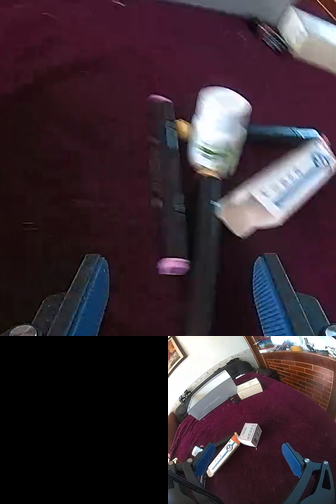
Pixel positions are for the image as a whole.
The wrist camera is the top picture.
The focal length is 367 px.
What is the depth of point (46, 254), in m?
0.194
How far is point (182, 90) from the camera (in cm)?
32.8
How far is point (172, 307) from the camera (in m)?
0.200
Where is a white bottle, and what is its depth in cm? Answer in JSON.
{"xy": [219, 129], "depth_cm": 24.3}
